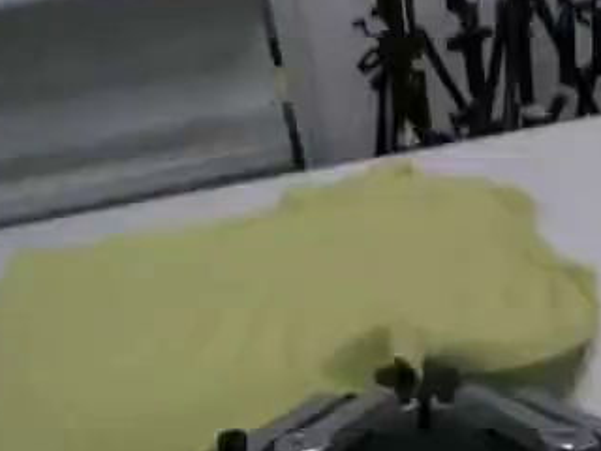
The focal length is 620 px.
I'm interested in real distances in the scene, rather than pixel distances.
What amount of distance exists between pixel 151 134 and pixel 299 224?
1021mm

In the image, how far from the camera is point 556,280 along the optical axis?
16.17 inches

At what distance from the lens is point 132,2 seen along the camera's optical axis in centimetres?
151.2

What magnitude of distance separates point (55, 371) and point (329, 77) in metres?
1.375

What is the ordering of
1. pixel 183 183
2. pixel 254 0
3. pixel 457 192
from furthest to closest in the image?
pixel 254 0, pixel 183 183, pixel 457 192

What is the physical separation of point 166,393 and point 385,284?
6.78 inches

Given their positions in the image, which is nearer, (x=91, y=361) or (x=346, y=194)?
(x=91, y=361)

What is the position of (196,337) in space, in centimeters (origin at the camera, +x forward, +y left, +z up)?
(45.8, 7.2, -8.0)

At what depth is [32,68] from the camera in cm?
156.5

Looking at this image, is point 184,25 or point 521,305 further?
point 184,25

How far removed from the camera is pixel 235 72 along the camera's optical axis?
5.093 feet

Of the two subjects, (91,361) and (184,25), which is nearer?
(91,361)

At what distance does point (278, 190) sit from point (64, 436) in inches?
16.21

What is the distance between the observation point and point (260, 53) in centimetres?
153.3

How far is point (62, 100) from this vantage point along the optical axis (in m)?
1.586

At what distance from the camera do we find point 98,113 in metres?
1.594

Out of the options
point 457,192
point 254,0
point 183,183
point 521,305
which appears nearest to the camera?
point 521,305

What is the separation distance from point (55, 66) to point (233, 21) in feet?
1.402

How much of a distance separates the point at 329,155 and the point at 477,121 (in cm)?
55.4

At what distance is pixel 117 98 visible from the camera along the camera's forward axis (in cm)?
158.0

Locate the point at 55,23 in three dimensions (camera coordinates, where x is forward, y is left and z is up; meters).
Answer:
(1.533, 0.548, 0.458)

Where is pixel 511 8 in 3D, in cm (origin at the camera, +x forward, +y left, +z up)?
(127.0, -44.5, 45.8)

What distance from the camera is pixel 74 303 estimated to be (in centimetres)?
54.3
